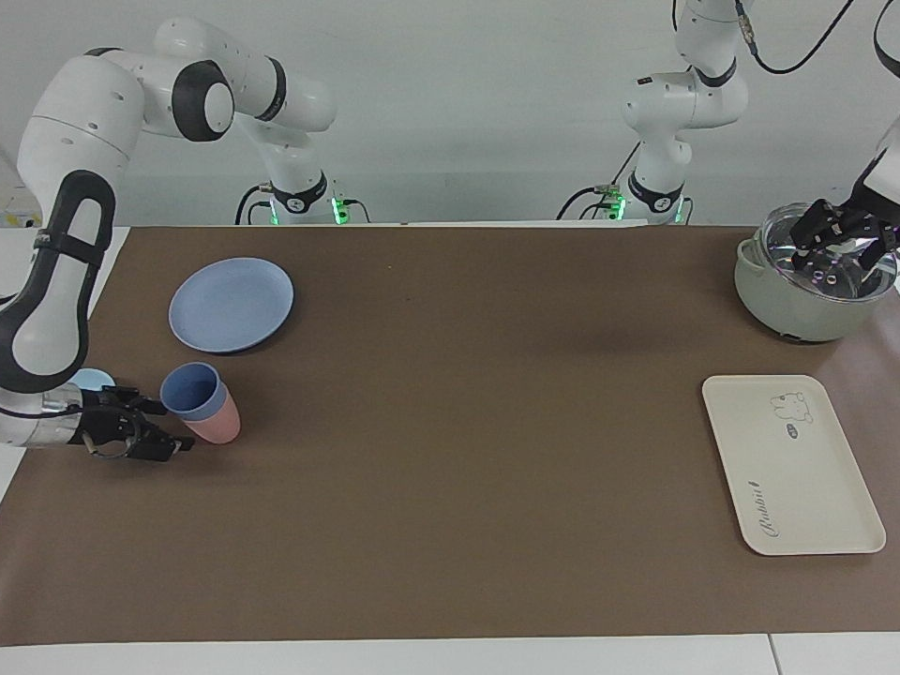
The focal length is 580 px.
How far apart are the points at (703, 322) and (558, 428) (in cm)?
37.3
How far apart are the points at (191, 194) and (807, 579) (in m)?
1.98
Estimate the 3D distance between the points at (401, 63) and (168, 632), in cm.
142.1
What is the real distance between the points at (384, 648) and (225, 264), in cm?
77.0
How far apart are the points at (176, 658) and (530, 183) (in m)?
1.62
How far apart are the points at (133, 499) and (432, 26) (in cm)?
129.5
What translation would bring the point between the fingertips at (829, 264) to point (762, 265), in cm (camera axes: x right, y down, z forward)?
5.7, -3.5, 29.3
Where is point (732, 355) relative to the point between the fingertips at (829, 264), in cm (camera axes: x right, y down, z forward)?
1.5, 12.7, 32.0
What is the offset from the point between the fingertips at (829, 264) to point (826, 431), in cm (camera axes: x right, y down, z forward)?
13.4, 25.2, 23.0
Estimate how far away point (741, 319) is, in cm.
110.7
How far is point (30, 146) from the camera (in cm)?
67.0
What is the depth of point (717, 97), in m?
1.10
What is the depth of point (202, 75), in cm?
78.8
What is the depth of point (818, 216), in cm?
65.7
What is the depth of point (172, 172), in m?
1.84
